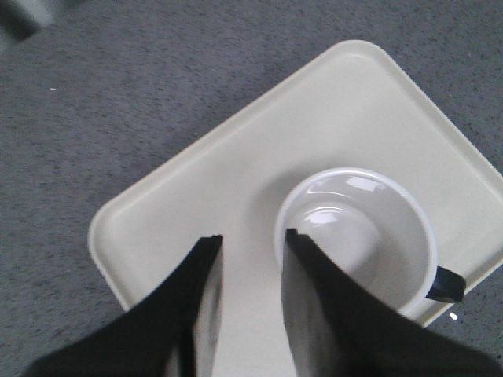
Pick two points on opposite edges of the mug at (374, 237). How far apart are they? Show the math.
Physical span ≈ 9.6 cm
Edges: (284, 201), (437, 262)
Apparent span = √((437 − 284)² + (262 − 201)²) = 165 px
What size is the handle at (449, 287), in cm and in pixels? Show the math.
Physical span ≈ 2.0 cm
Edges: (434, 282), (464, 293)
Apparent span = √((464 − 434)² + (293 − 282)²) = 32 px
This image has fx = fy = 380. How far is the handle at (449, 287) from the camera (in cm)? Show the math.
Depth = focal length × physical span ÷ apparent span = 380 × 2.0 ÷ 32 = 23.8 cm
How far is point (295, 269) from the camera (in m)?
0.104
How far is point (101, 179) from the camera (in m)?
0.338
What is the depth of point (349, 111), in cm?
34.5
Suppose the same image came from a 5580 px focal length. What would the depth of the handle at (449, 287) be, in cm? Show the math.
Depth = focal length × physical span ÷ apparent span = 5580 × 2.0 ÷ 32 = 348.8 cm
